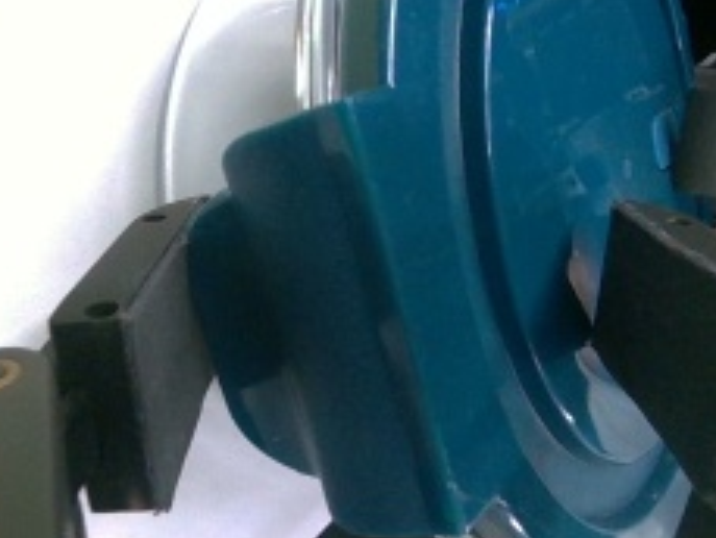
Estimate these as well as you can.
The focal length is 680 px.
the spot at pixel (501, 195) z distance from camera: 8.7 centimeters
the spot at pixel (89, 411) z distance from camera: 7.5 centimeters
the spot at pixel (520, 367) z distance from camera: 9.3 centimeters
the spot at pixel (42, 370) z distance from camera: 7.1 centimeters
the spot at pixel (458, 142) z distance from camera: 8.3 centimeters
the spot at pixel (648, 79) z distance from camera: 14.4 centimeters
